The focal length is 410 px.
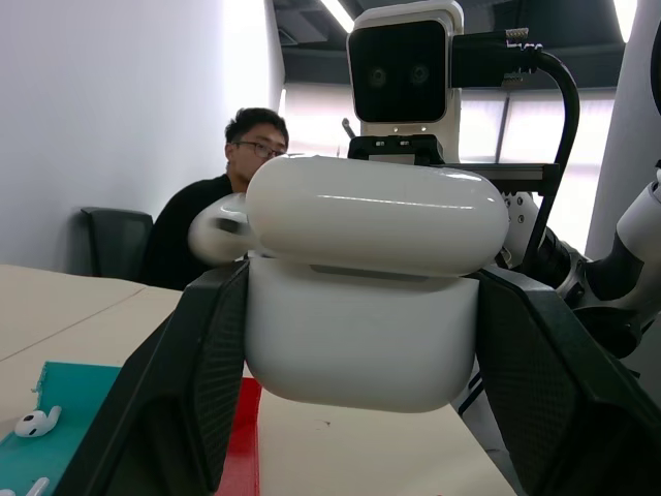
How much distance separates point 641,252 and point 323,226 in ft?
1.04

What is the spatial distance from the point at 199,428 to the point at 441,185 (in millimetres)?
60

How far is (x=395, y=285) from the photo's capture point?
0.275 feet

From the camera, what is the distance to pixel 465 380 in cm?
8.6

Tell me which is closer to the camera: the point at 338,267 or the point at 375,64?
the point at 338,267

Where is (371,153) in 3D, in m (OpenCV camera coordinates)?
(0.019, -0.046, 0.191)

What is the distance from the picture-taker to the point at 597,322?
310 millimetres

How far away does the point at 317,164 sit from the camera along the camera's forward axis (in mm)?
80

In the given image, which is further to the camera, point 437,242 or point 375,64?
point 375,64

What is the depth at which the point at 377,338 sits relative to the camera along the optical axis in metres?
0.08

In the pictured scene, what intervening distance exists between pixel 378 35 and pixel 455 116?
50 mm

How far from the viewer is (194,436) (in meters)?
0.06

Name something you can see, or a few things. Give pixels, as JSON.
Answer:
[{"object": "person", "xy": [190, 225]}]

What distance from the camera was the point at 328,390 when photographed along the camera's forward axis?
0.08 metres

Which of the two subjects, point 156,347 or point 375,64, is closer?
point 156,347

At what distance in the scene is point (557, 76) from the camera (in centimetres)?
16.1

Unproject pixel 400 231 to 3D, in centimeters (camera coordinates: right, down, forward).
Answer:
(1.3, -0.3, 7.7)
